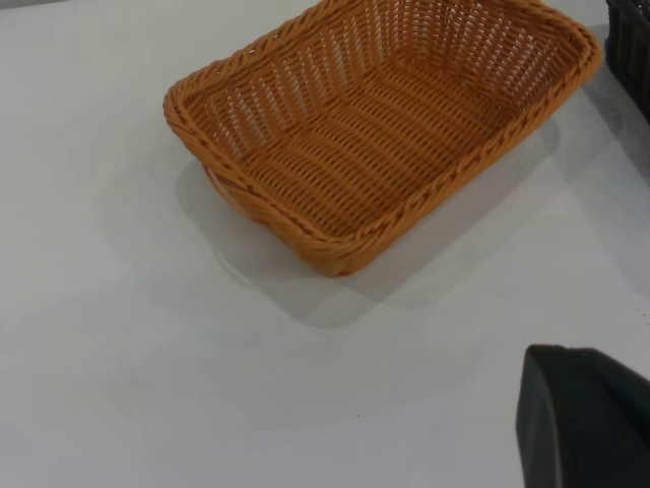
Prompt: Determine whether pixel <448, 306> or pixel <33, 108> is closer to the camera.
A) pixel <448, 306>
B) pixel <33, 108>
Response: A)

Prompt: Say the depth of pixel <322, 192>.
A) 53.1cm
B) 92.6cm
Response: A)

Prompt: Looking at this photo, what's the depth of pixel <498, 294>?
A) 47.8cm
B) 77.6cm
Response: A)

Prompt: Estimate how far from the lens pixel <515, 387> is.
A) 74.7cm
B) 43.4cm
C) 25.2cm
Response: B)

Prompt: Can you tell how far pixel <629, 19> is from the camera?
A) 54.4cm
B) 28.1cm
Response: A)

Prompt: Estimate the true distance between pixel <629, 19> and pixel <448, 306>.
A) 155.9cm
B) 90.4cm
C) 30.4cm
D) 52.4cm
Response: C)

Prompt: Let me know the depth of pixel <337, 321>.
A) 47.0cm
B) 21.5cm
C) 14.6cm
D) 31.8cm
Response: A)

